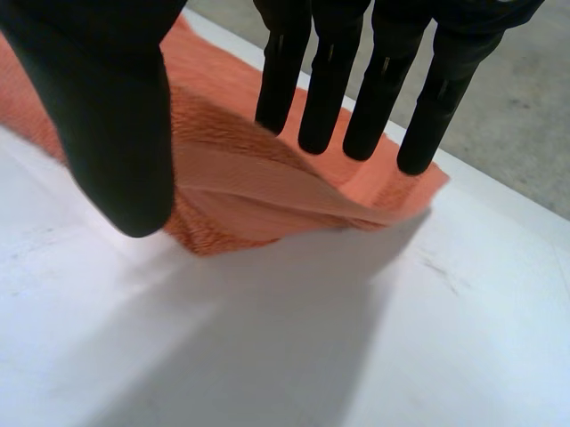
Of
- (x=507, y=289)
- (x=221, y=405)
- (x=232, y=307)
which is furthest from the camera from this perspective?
(x=507, y=289)

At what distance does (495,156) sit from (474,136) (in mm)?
44

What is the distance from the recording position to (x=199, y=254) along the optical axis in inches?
6.71

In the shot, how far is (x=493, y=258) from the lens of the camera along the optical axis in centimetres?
29.6

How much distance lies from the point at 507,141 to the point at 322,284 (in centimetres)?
48.6

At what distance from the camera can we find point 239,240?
0.595 feet

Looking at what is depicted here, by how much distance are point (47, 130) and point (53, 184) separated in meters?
0.04

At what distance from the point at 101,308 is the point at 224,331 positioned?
0.05 metres

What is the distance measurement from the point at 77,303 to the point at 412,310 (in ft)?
0.55

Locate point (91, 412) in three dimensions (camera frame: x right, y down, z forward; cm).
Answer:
(-5.7, 6.0, 10.4)

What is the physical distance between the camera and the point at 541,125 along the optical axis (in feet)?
1.64

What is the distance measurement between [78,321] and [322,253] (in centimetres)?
13.0

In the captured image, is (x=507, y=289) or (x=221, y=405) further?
(x=507, y=289)

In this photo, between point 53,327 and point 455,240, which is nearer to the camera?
point 53,327

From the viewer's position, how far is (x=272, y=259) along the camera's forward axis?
19.0cm

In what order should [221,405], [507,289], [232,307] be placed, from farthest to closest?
[507,289] > [232,307] > [221,405]

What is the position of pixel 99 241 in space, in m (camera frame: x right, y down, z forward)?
(-0.081, 0.014, 0.155)

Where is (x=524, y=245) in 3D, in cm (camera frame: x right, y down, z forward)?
(24.4, 3.6, 35.0)

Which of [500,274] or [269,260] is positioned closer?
[269,260]

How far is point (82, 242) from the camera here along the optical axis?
151 millimetres

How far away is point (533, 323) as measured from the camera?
238 mm

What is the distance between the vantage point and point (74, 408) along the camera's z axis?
0.338ft

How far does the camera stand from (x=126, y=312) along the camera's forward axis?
0.13 metres
